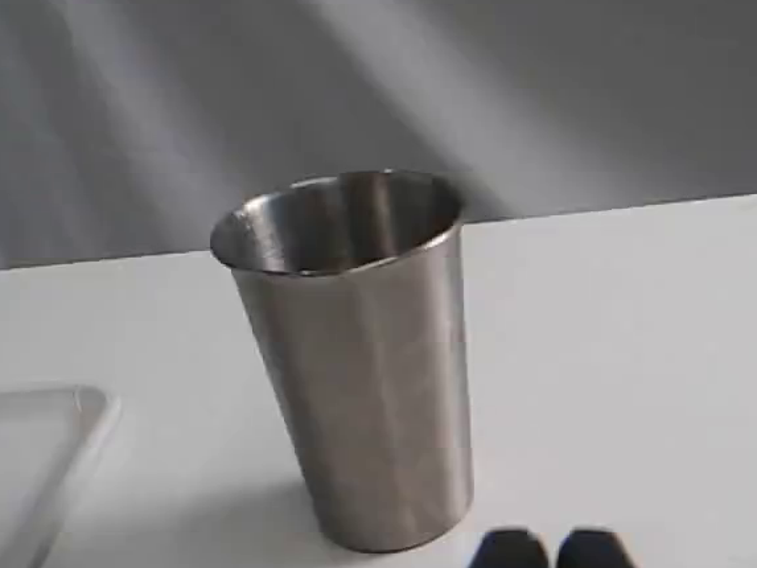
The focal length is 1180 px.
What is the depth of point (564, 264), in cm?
66.0
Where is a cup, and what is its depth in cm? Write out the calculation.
Position in the image: (334, 247)
Edge pixels: (335, 176), (348, 547)
Apparent span = sqrt((348 - 335)^2 + (547 - 176)^2) = 371 px
Actual span: about 13.9 cm
Depth = focal length * actual span / apparent span = 1180 * 13.9 / 371 = 44.2 cm
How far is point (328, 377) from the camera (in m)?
0.40
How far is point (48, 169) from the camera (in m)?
1.04
